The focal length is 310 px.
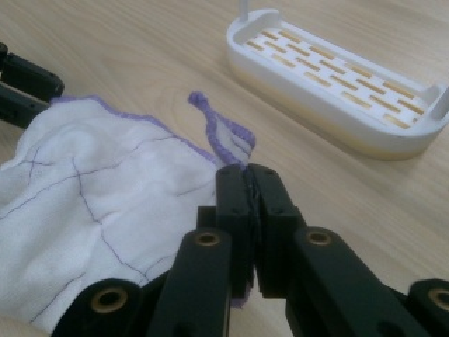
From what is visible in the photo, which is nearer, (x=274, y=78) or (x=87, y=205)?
(x=87, y=205)

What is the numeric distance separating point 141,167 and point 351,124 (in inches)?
5.10

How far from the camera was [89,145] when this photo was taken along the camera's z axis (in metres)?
0.159

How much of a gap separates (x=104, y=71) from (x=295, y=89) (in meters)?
0.165

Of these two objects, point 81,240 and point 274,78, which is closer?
point 81,240

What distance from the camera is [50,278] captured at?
4.59 inches

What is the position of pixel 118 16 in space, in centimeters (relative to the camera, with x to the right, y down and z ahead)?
(-10.9, -15.6, 30.8)

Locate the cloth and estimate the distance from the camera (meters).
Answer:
(79, 203), 0.138 meters

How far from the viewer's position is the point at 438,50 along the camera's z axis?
0.828 feet

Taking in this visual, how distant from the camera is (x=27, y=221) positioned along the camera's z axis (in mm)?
122

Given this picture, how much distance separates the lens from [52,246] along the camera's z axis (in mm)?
125

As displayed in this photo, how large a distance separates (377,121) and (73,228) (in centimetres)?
17.5

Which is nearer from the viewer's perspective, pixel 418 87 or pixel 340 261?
pixel 340 261

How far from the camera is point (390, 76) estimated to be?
8.58 inches

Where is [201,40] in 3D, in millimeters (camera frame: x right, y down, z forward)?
(-21, -118, 278)

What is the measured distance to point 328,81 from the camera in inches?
8.73

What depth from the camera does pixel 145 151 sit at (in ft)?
0.554

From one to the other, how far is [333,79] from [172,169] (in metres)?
0.138
